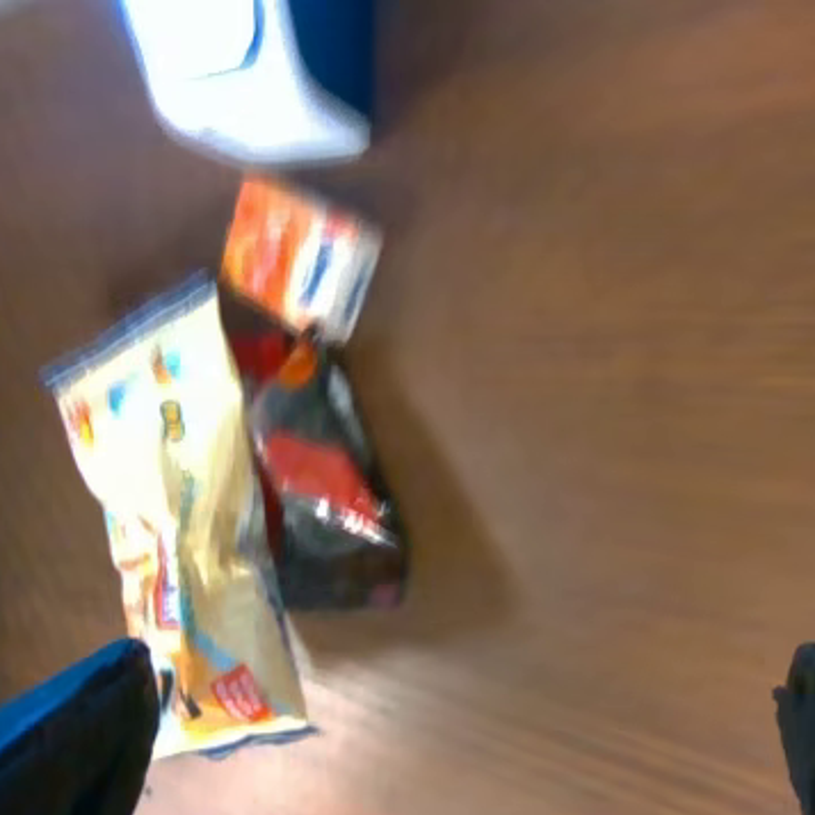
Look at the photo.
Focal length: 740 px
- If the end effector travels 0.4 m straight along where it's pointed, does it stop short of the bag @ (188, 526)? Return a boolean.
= False
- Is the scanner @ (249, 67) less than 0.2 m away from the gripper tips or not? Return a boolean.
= False
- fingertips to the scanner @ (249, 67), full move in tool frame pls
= 0.088 m left, 0.073 m up, 0.253 m forward
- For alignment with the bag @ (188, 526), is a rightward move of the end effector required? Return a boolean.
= False
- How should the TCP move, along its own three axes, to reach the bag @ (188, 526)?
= 0.127 m left, 0.117 m down, 0.210 m forward
